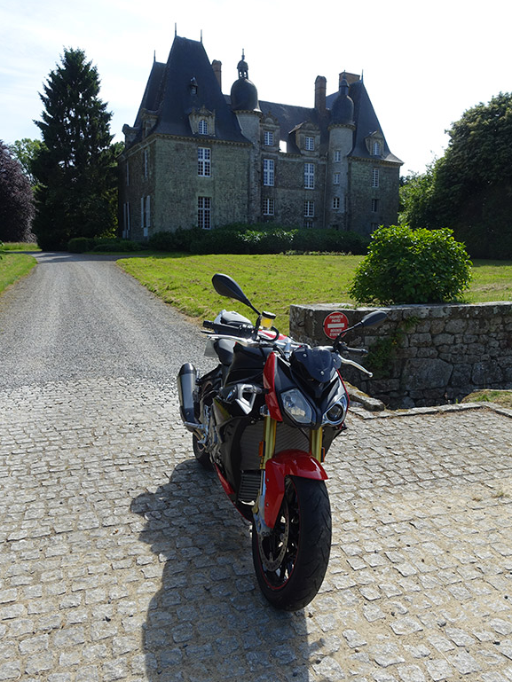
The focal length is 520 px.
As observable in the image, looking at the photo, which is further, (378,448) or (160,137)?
(160,137)

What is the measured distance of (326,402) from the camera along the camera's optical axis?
251 cm

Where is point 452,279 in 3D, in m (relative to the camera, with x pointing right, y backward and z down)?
(3.13, -8.33, -0.98)

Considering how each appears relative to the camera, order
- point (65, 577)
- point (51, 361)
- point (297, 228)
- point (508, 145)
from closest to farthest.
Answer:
point (65, 577) < point (51, 361) < point (508, 145) < point (297, 228)

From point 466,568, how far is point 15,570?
2.55 meters

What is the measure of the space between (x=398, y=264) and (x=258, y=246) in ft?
79.1

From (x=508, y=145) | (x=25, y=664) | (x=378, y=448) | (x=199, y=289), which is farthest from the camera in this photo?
(x=508, y=145)

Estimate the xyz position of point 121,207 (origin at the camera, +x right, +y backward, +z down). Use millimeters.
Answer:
(-10947, -42482, -10880)

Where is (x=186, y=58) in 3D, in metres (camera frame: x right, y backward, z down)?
(-4.85, -36.73, -19.81)

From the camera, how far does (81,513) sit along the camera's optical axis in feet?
11.6

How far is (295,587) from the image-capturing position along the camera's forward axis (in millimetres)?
2395

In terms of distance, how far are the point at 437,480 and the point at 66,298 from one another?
12489mm

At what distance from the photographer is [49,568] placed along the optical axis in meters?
2.92

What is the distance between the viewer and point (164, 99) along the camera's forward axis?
1388 inches

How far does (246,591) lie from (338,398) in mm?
1175

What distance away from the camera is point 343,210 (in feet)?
137

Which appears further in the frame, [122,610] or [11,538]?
[11,538]

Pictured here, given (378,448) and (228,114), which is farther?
(228,114)

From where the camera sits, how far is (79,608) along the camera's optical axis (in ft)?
8.52

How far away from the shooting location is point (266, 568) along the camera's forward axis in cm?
269

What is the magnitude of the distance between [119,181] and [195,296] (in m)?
32.0

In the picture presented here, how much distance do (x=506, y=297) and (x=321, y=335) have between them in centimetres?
481

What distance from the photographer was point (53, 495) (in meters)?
3.78
